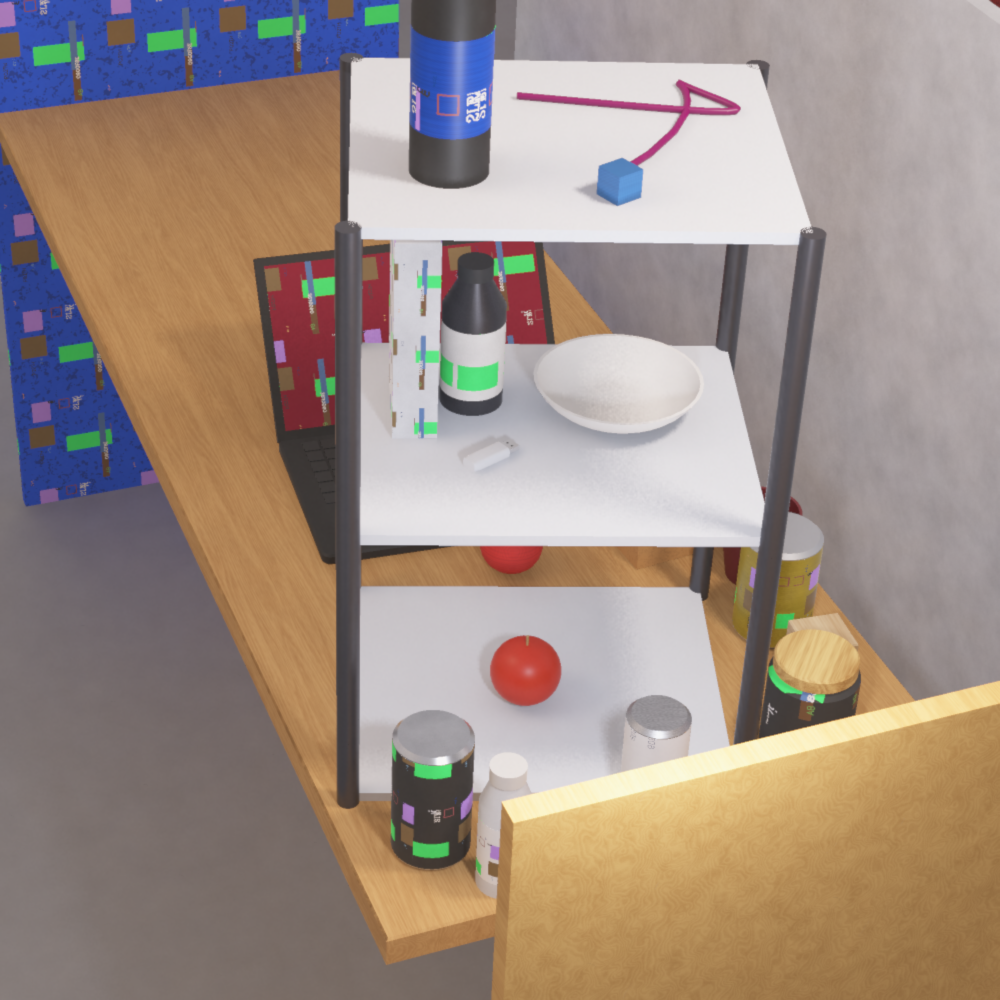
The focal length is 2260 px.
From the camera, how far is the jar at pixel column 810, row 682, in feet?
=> roughly 6.2 feet
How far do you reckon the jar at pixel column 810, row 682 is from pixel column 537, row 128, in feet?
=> roughly 1.7 feet
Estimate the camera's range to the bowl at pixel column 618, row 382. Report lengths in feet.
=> roughly 6.4 feet
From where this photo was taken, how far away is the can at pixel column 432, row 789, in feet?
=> roughly 5.9 feet
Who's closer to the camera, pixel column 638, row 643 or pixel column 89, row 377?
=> pixel column 638, row 643
